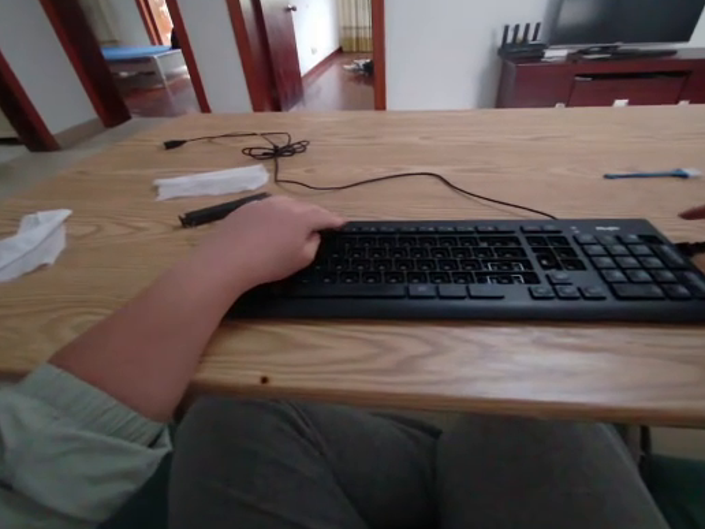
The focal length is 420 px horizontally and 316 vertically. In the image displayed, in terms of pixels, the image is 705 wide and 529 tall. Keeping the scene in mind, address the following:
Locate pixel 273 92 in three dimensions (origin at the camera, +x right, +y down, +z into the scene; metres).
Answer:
(-0.543, -1.534, 2.633)

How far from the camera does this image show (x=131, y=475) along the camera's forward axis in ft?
0.87

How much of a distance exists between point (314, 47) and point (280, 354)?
5.13 meters

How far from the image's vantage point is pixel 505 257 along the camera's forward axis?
385 millimetres

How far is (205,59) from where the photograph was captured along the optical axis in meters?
2.32

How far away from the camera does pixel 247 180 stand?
0.56 meters

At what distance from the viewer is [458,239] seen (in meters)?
0.40

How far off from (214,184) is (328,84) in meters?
4.86

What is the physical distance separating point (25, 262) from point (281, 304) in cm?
28.5

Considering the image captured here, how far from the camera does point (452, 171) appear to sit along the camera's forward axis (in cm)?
56.5

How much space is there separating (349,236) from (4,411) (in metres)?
0.28

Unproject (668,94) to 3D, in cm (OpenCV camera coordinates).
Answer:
(162.8, -113.6, 198.8)

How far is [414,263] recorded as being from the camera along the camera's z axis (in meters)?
0.38

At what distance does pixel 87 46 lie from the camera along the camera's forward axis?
2305 mm

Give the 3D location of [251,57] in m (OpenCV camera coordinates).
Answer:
(-0.640, -1.703, 2.372)

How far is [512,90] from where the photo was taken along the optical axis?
2125mm
